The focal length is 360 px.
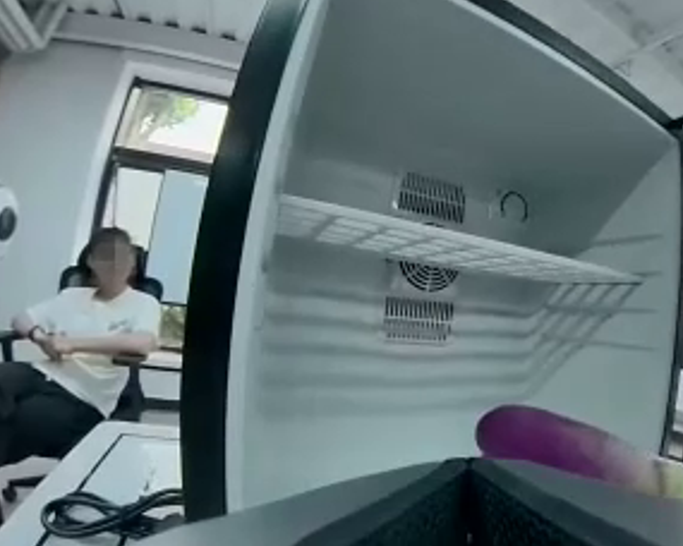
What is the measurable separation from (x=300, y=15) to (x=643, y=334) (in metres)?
0.390

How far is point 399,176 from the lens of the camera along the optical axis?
39.7cm

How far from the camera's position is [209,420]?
6.32 inches

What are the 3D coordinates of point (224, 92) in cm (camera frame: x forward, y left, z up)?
(307.3, 107.3, 154.1)

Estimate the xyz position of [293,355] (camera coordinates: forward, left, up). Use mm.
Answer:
(369, 50, -82)

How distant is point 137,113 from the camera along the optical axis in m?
2.986

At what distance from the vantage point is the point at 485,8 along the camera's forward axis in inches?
7.98

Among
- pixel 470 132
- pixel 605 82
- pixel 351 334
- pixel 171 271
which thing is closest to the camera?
pixel 605 82

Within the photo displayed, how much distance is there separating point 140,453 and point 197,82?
10.660ft

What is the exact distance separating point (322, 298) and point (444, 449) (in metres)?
0.237

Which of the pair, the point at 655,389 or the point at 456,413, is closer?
the point at 655,389

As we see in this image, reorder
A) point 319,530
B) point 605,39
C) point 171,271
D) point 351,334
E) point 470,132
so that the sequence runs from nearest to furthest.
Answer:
point 319,530 < point 470,132 < point 351,334 < point 605,39 < point 171,271

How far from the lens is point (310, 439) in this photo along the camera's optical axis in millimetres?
368

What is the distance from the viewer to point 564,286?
1.261 ft

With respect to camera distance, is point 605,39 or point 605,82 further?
point 605,39

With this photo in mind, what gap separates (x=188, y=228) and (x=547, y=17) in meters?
2.711

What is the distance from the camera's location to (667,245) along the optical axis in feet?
0.844

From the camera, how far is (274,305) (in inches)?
14.35

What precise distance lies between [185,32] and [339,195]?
3.208 meters

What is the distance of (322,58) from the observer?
0.855 ft

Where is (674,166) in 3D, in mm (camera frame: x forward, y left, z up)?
(255, -325, 116)

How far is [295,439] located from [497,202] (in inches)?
14.46
